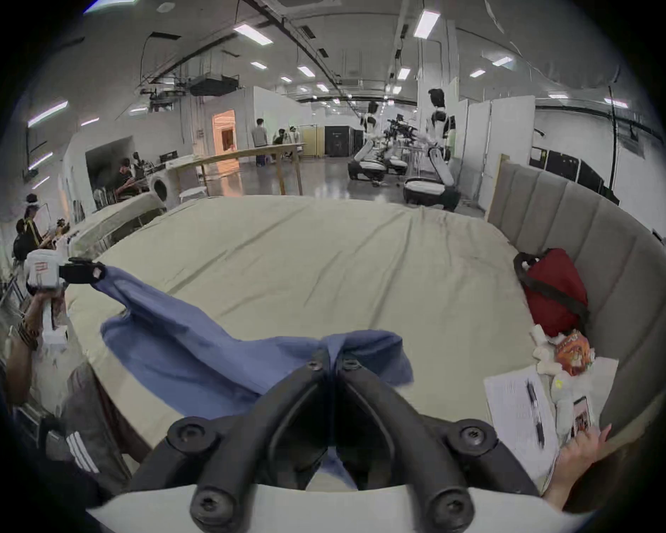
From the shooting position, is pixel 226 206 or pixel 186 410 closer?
pixel 186 410

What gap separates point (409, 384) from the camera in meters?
0.255

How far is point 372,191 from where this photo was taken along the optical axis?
9.716 ft

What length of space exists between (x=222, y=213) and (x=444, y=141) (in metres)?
2.290

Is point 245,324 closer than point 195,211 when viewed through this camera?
Yes

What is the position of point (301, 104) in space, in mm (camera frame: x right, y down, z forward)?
(-1269, -6403, 6161)

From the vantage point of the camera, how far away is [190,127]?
191.74 inches

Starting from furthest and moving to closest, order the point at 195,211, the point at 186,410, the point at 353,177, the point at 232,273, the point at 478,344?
1. the point at 353,177
2. the point at 195,211
3. the point at 232,273
4. the point at 478,344
5. the point at 186,410

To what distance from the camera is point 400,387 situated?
252 mm

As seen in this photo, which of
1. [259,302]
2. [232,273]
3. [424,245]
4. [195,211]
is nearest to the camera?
[259,302]

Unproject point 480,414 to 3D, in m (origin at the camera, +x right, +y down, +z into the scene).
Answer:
(0.223, 0.223, 0.191)

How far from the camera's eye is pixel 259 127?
4.948 meters

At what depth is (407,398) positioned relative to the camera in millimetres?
237

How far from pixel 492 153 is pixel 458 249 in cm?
276.2

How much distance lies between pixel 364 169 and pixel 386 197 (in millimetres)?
993

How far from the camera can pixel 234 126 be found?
5361 millimetres

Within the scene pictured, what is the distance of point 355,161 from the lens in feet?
11.274

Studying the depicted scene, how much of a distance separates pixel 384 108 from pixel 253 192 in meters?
6.526

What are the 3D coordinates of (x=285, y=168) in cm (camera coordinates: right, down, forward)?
(-142.1, -294.2, 548.1)

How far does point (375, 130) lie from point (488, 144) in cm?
192.2

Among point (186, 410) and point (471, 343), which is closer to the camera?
point (186, 410)

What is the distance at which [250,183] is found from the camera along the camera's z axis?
162.13 inches

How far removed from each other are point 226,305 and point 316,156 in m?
8.029
